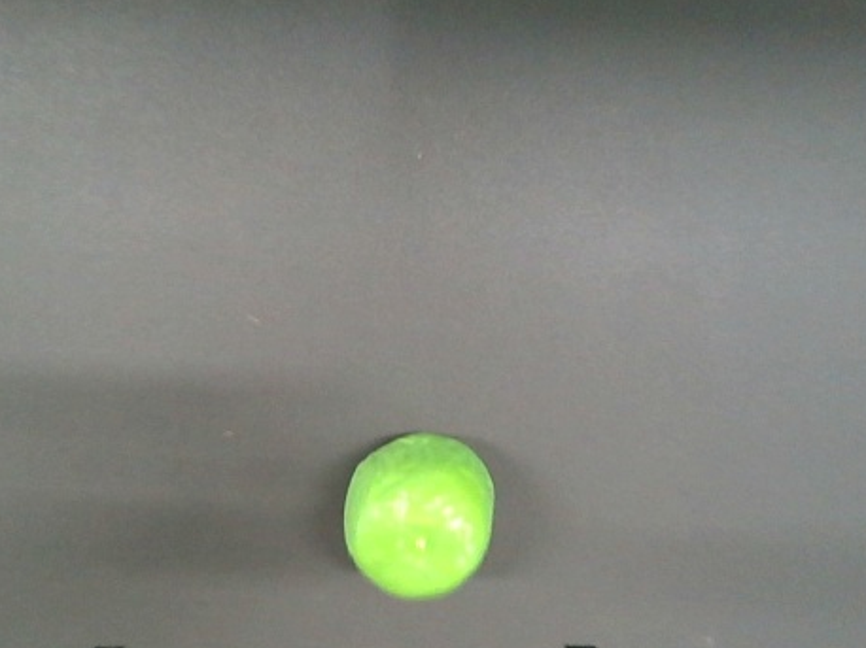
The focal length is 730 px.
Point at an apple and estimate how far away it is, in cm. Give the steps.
Position in the image: (416, 516)
Opposite edges: (419, 433), (419, 599)
Apparent size = 599 - 433 = 166 px
Real size ≈ 7.8 cm
Distance = focal length · real size / apparent size = 730 · 7.8 / 166 = 34.3 cm
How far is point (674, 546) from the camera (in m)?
0.386
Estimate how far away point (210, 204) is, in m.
0.356
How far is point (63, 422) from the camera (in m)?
0.384
